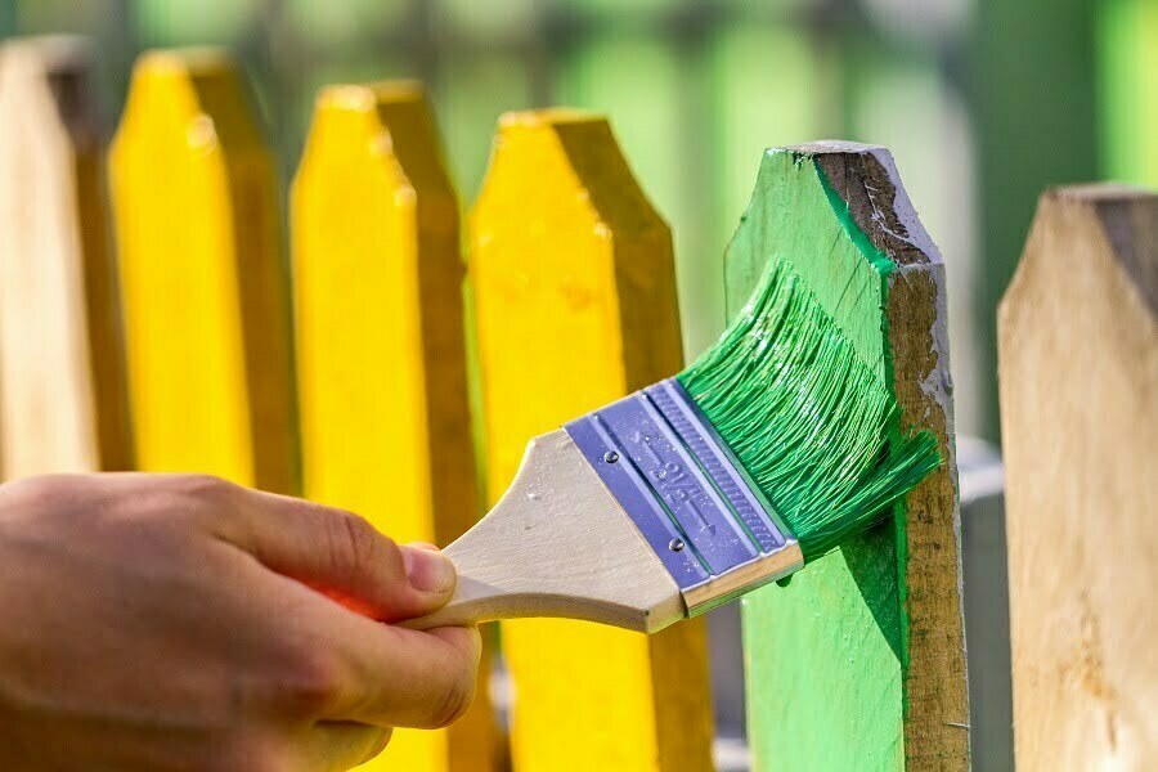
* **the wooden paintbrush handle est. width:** 60 mm
